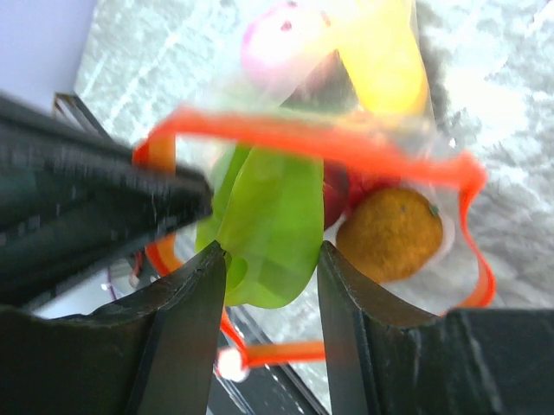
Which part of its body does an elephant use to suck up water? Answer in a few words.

Its trunk.

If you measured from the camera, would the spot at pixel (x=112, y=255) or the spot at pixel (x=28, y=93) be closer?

the spot at pixel (x=112, y=255)

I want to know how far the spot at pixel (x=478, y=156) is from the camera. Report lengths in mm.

approximately 233 millimeters

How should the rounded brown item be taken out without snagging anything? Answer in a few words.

Lift it slowly through the opening, clear of the trim.

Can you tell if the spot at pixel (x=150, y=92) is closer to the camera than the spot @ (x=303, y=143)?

no

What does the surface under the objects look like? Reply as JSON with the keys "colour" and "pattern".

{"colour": "pale grey", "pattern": "mottled"}

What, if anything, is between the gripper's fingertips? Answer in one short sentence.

A shiny green object, which looks like a toy vegetable, is between the fingertips.

